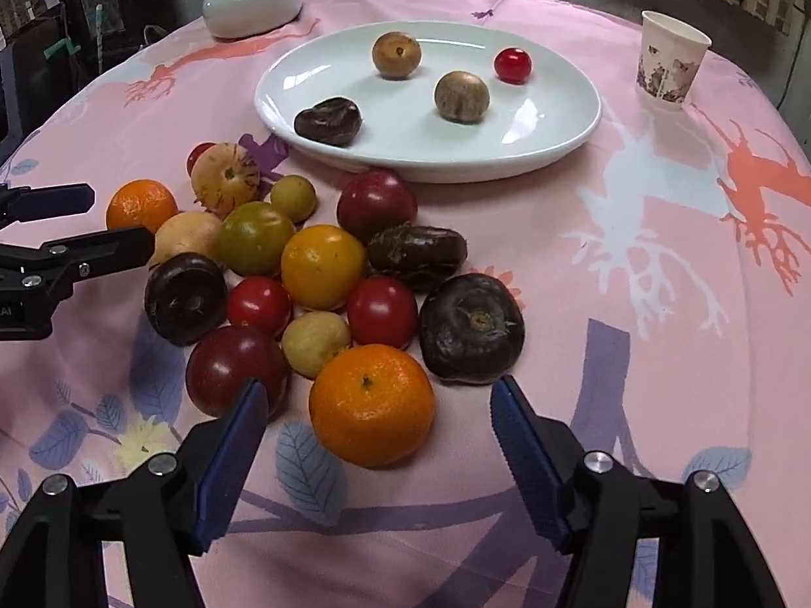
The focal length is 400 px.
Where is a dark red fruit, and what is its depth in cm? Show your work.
Pixel: (373, 203)
Edges: (338, 220), (407, 188)
Apparent size = √((407 - 338)² + (220 - 188)²) = 76 px
True size ≈ 3.7 cm
Depth = focal length × true size / apparent size = 400 × 3.7 / 76 = 19.5 cm
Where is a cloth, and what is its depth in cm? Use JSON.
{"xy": [678, 265], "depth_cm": 18.2}
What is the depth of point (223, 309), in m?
0.177
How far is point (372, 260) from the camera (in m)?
0.171
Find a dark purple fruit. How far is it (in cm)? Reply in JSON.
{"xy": [471, 324], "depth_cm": 15.4}
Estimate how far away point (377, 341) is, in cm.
15.9
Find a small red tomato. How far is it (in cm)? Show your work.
Pixel: (381, 306)
Edges: (347, 307), (417, 315)
Apparent size = √((417 - 347)² + (315 - 307)²) = 70 px
True size ≈ 2.9 cm
Depth = focal length × true size / apparent size = 400 × 2.9 / 70 = 16.6 cm
